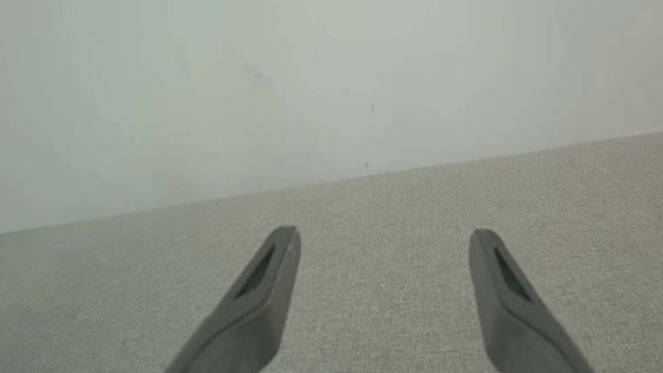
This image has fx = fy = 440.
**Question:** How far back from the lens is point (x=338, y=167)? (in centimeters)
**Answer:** 69.9 cm

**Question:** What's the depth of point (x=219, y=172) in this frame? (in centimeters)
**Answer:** 73.7 cm

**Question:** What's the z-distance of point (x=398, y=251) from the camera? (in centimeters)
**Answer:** 28.9 cm

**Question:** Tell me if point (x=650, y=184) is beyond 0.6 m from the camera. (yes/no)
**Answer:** No

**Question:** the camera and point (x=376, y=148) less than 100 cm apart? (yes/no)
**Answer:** Yes

